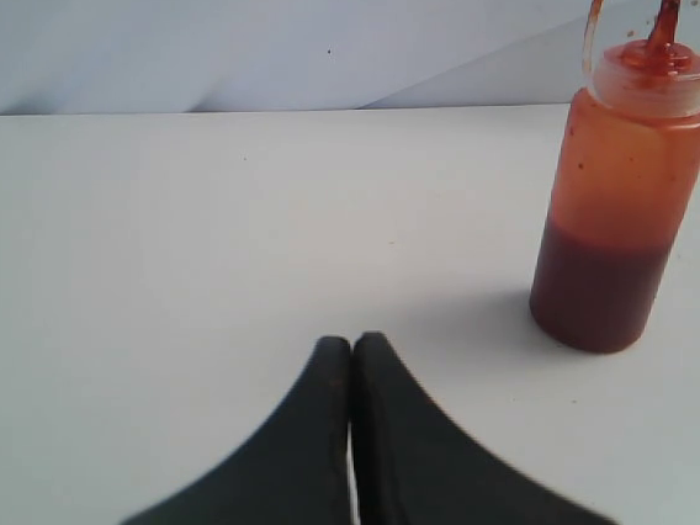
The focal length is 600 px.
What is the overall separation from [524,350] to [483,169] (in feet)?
0.802

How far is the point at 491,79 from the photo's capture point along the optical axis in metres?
0.703

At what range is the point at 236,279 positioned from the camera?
437 millimetres

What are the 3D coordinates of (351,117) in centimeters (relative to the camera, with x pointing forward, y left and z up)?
(68.2, -0.2, 16.4)

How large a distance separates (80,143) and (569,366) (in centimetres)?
51.3

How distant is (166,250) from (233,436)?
19.0cm

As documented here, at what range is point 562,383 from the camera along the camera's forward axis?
1.175 feet

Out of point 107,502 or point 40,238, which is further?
point 40,238

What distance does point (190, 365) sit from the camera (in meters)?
0.369

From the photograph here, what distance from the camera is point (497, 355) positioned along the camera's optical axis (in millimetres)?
377

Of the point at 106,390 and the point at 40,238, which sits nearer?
the point at 106,390

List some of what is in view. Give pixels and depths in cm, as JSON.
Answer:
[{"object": "bottle", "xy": [619, 195], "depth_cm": 31.9}]

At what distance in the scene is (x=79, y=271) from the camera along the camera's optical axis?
444mm

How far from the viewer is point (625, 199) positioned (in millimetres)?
319

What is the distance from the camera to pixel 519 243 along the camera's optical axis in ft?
1.560

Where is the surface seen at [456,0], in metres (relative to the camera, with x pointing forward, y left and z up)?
(0.642, -0.113, 0.279)

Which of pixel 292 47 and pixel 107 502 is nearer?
pixel 107 502

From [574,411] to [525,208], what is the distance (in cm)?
21.9
